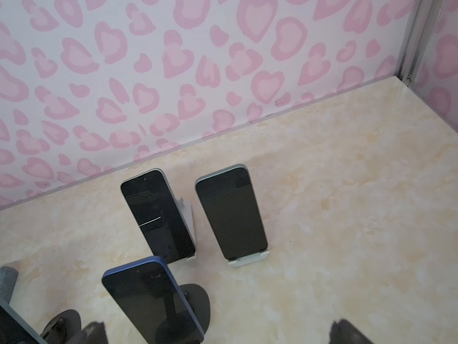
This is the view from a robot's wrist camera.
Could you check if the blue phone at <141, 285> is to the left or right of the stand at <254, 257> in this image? left
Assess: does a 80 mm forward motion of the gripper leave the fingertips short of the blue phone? yes
